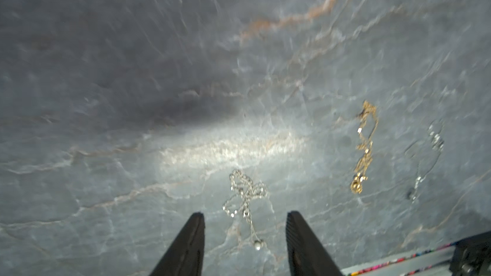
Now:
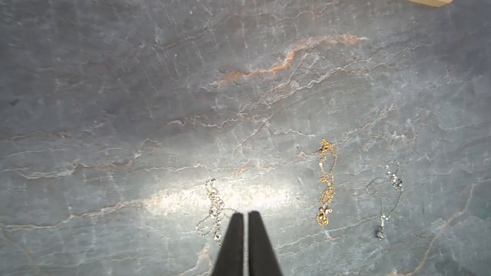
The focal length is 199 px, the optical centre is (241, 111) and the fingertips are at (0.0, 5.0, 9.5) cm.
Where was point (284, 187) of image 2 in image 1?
[318, 158]
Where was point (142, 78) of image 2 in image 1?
[138, 36]
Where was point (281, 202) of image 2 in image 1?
[313, 174]
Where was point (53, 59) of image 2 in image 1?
[6, 14]
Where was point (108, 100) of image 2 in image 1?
[98, 70]
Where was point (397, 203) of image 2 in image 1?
[435, 164]
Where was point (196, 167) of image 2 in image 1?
[219, 145]
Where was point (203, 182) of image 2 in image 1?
[227, 160]
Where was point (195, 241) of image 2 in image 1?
[222, 219]
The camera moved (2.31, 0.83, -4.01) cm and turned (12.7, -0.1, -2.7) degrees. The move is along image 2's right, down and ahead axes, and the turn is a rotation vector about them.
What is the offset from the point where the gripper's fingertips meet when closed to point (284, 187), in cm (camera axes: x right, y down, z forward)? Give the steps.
Same point in image 1: (318, 158)
Lens distortion: small
Without the rotation = (318, 158) rotated by (-12.7, 0.1, 2.7) degrees = (321, 212)
Shift in x = 321 - 284 = 37 px
Pixels from centre = 321 - 241 = 80 px
Depth = (focal length × move right - pixels from centre × move ahead) / shift = (199 × 2.31 - 80 × (-4.01)) / 37 = (459.69 - (-320.8)) / 37 = 780.49 / 37 = 21.1 cm
Right of the camera ≈ 4.6 cm
Down from the camera ≈ 7.6 cm
Offset = (right, down, depth) - fingertips = (4.6, 7.6, 21.1) - (0.0, 5.0, 9.5) = (4.6, 2.6, 11.6) cm
Between the fingers? no
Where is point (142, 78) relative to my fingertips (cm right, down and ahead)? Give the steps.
Same point in image 1: (138, 36)
Lens distortion: small
Without the rotation = (138, 36) rotated by (-12.7, 0.1, 2.7) degrees = (147, 79)
Shift in x = 147 - 142 = 5 px, too small to triangulate
Depth ≈ 17.6 cm
Right of the camera ≈ -8.8 cm
Down from the camera ≈ -2.7 cm
Offset = (right, down, depth) - fingertips = (-8.8, -2.7, 17.6) - (0.0, 5.0, 9.5) = (-8.8, -7.7, 8.1) cm
Between the fingers? no
